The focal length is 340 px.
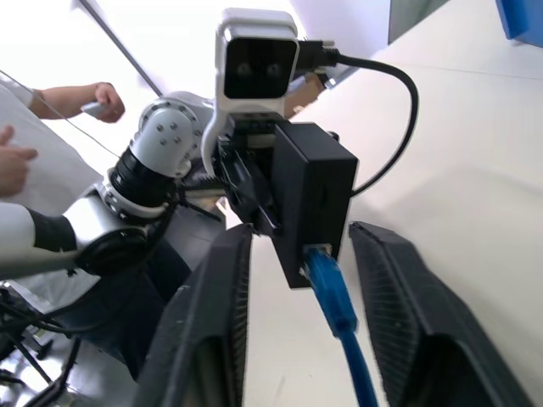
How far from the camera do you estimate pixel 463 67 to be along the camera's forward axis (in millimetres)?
438

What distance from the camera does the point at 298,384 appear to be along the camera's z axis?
0.801ft

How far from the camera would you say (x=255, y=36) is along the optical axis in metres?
0.161

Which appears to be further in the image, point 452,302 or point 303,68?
point 303,68

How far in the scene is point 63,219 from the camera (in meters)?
0.296

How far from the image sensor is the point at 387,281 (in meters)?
0.071

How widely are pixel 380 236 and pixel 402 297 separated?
0.073ft

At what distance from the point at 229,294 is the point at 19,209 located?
0.274 m

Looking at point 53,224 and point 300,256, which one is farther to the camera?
point 53,224

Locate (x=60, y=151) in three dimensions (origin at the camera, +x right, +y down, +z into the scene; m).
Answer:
(-0.485, -0.121, 0.782)

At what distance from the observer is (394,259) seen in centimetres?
7.3

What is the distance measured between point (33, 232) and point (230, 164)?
0.187m

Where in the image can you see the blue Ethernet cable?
(333,298)

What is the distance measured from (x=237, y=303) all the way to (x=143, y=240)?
0.893ft

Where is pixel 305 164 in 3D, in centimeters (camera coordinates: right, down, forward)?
(1.3, -1.3, 11.0)

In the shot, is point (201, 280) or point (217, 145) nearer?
point (201, 280)

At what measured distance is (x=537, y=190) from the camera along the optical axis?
0.245 m

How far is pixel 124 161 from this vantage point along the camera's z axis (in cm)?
28.8
